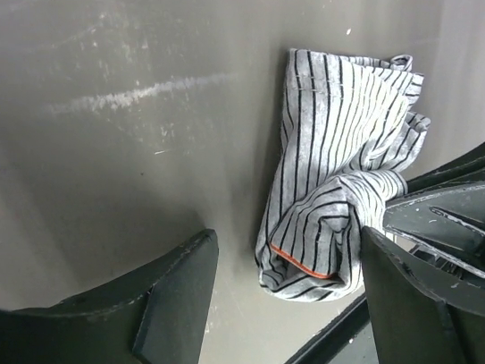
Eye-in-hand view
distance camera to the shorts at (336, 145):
0.163 m
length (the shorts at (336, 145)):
0.126 m
